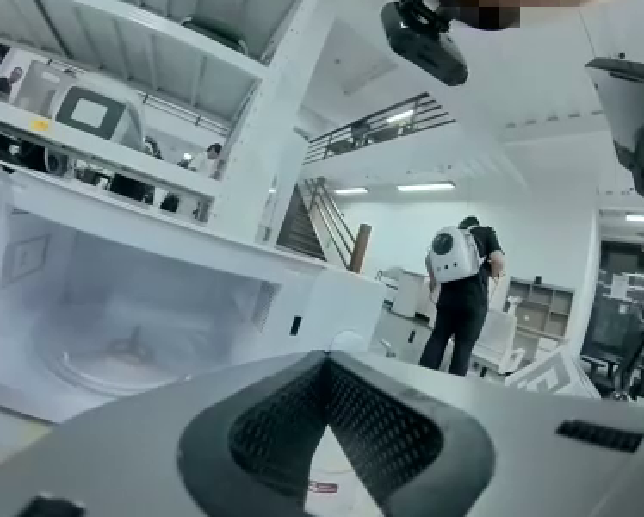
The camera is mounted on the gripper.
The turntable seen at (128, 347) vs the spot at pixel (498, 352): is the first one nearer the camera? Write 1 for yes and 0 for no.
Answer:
1
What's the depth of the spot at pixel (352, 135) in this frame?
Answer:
About 516.1 cm from the camera.
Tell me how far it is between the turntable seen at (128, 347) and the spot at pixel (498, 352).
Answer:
Around 279.9 cm, point to point.
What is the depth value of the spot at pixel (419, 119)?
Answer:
382.0 cm or so.
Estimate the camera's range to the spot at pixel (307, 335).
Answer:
I'd estimate 29.6 cm.
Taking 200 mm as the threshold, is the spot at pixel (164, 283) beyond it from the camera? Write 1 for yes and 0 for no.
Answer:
1
